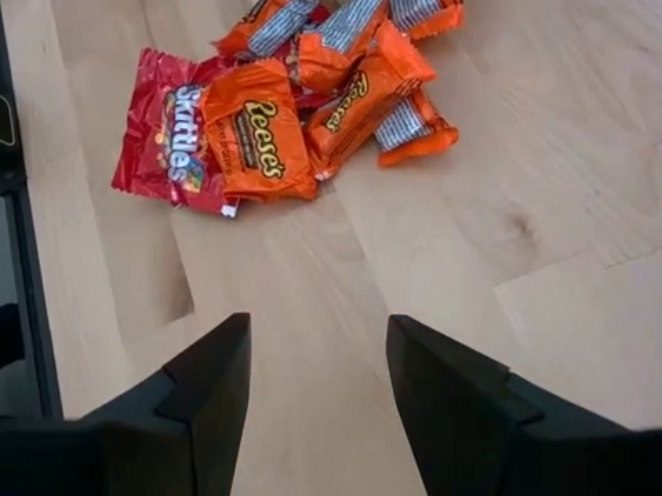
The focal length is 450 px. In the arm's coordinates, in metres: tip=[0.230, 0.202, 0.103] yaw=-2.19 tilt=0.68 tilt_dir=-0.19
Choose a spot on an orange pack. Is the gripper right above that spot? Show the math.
Orange pack: at (247, 108)
Going straight down, the gripper lands at: (381, 345)
Error right in the picture ≈ -0.062 m
Error up in the picture ≈ 0.127 m
Picture right, in the arm's axes = (cos(yaw), sin(yaw)) = (cos(-2.19), sin(-2.19)) = (-0.580, -0.814)
Picture up, in the arm's axes = (-sin(yaw), cos(yaw)) = (0.814, -0.580)
Move = error right × picture right + error up × picture up = -0.062 × (-0.580, -0.814) + 0.127 × (0.814, -0.580) = (0.139, -0.023) m
Target = tip + move = (0.230, 0.202) + (0.139, -0.023) = (0.369, 0.179) m
Distance to move = √(0.139² + (-0.023)²) = 0.141 m
Lined up (within 0.02 m)? 0.141 ≥ 0.02, so no
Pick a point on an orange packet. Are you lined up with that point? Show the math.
Orange packet: at (413, 135)
Going straight down, the gripper lands at: (381, 345)
Error right in the picture ≈ 0.023 m
Error up in the picture ≈ 0.104 m
Picture right, in the arm's axes = (cos(yaw), sin(yaw)) = (cos(-2.19), sin(-2.19)) = (-0.580, -0.814)
Picture up, in the arm's axes = (-sin(yaw), cos(yaw)) = (0.814, -0.580)
Move = error right × picture right + error up × picture up = 0.023 × (-0.580, -0.814) + 0.104 × (0.814, -0.580) = (0.071, -0.079) m
Target = tip + move = (0.230, 0.202) + (0.071, -0.079) = (0.301, 0.123) m
Distance to move = √(0.071² + (-0.079)²) = 0.106 m
Lined up (within 0.02 m)? 0.106 ≥ 0.02, so no
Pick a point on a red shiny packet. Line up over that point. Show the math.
Red shiny packet: at (168, 171)
Going straight down, the gripper lands at: (381, 345)
Error right in the picture ≈ -0.111 m
Error up in the picture ≈ 0.097 m
Picture right, in the arm's axes = (cos(yaw), sin(yaw)) = (cos(-2.19), sin(-2.19)) = (-0.580, -0.814)
Picture up, in the arm's axes = (-sin(yaw), cos(yaw)) = (0.814, -0.580)
Move = error right × picture right + error up × picture up = -0.111 × (-0.580, -0.814) + 0.097 × (0.814, -0.580) = (0.143, 0.034) m
Target = tip + move = (0.230, 0.202) + (0.143, 0.034) = (0.373, 0.236) m
Distance to move = √(0.143² + 0.034²) = 0.147 m
Lined up before the move (within 0.02 m)? 0.147 ≥ 0.02, so no
